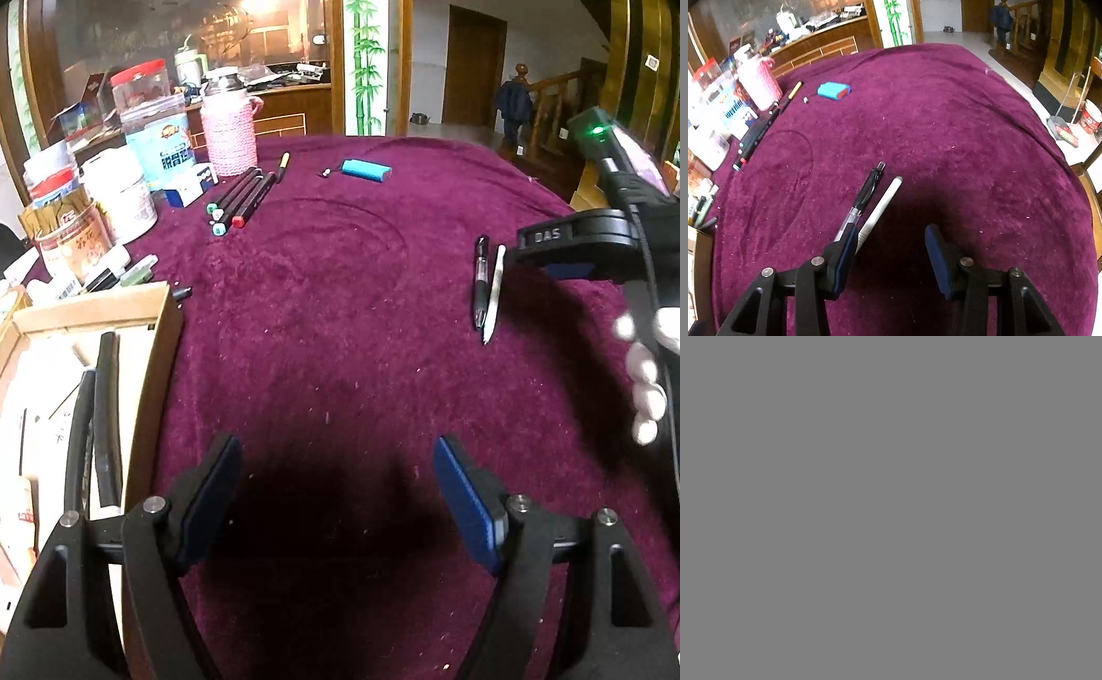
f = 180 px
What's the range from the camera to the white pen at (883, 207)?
15.7 cm

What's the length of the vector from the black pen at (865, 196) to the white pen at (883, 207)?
2.1 cm

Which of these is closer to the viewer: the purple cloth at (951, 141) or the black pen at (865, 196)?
the black pen

